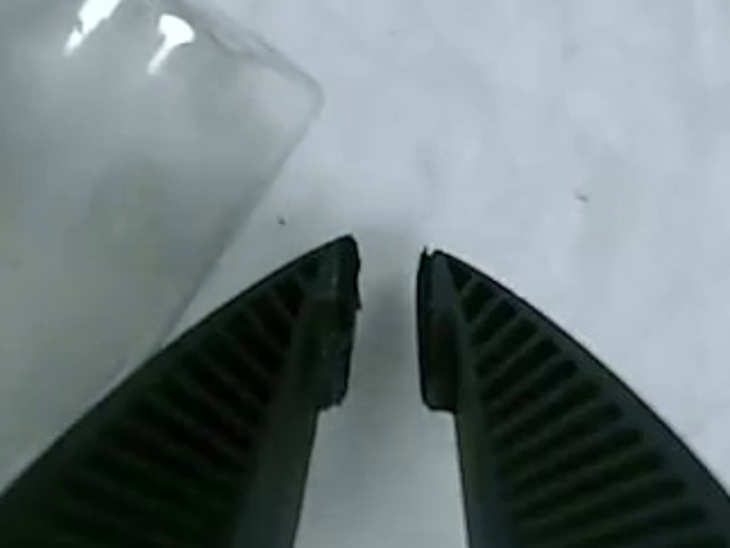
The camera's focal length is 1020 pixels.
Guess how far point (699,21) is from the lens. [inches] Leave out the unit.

6.4

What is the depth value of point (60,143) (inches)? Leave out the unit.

6.0

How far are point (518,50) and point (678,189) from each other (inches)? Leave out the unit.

1.4

